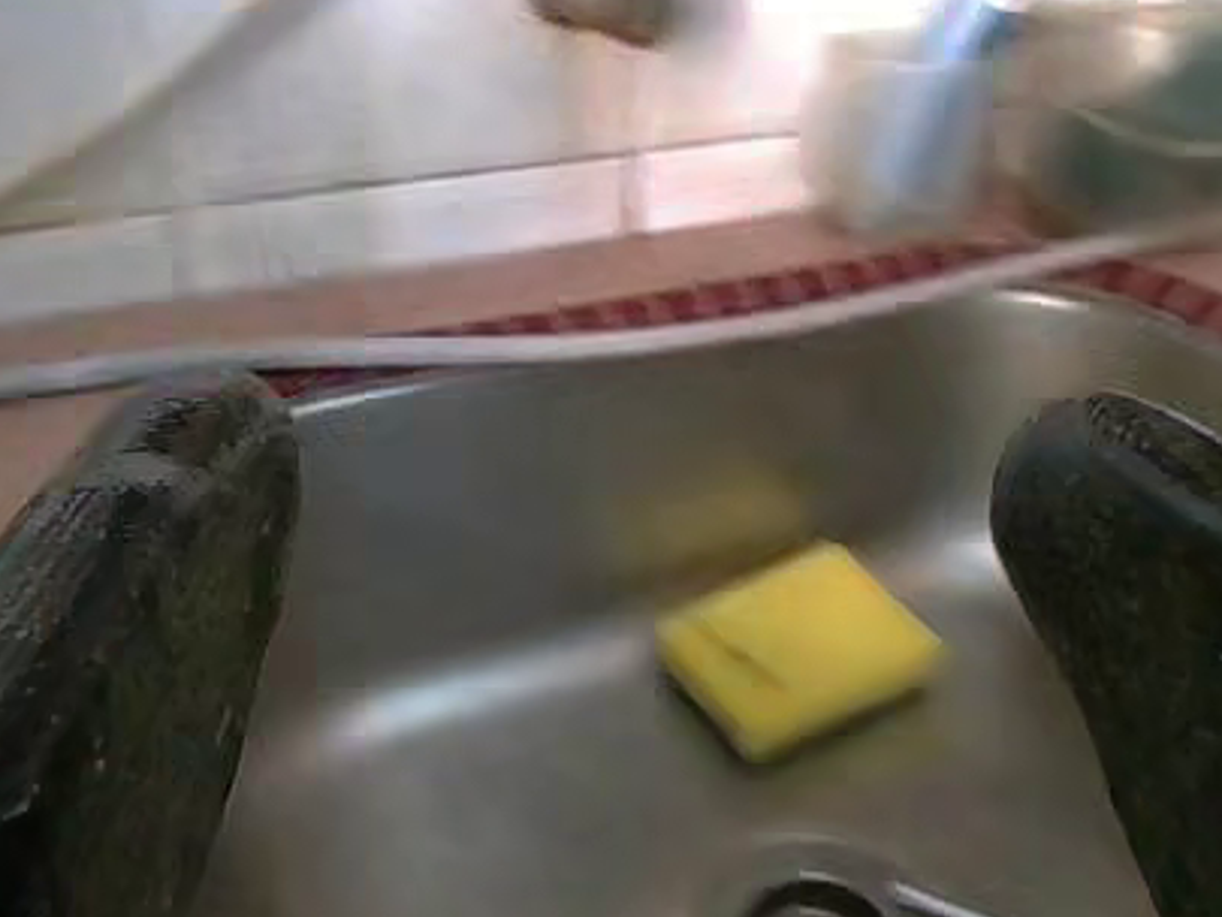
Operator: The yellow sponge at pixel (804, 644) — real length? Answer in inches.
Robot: around 3.8 in
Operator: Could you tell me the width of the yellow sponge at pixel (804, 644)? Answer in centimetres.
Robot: around 6.8 cm
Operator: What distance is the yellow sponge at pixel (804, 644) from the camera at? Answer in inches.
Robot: around 19.0 in
